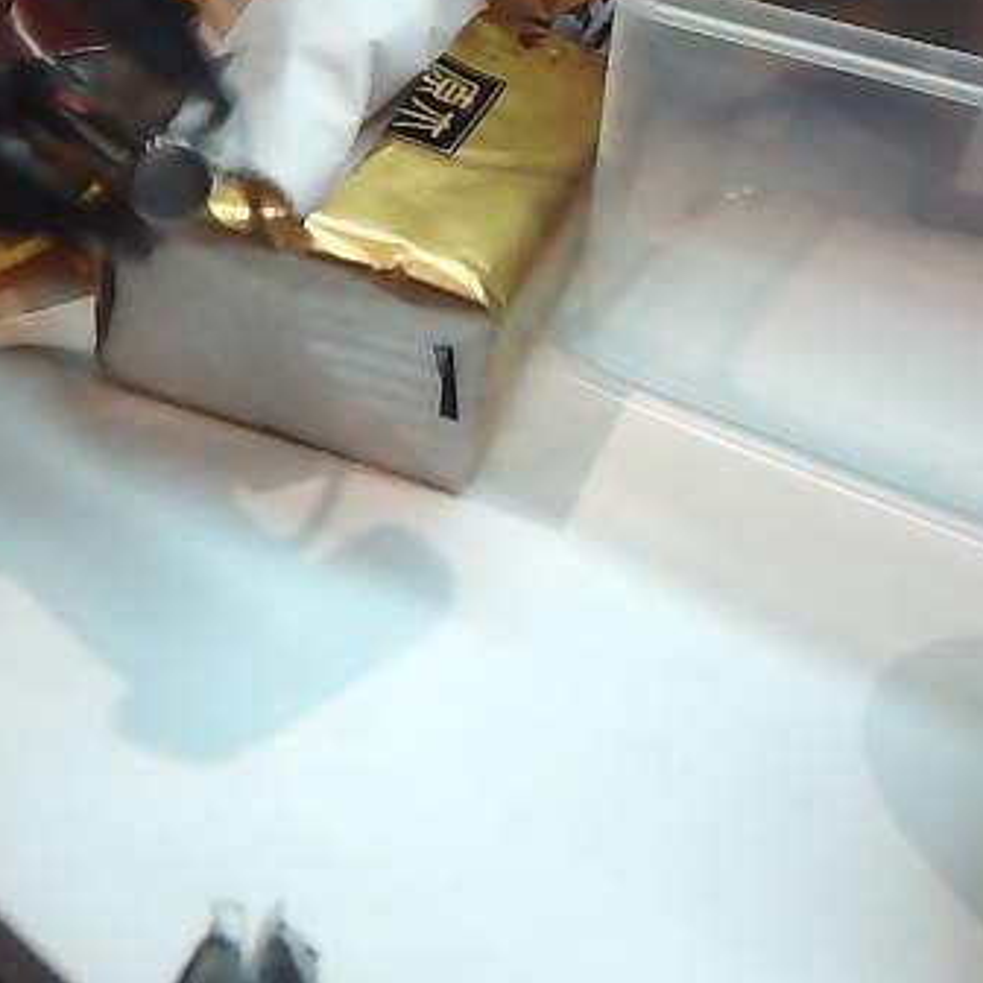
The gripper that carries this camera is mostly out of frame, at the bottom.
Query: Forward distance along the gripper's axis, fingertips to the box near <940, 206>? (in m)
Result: Around 0.201 m.
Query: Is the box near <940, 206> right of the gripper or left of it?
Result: Right.
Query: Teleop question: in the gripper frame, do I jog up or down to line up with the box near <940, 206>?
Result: Down.
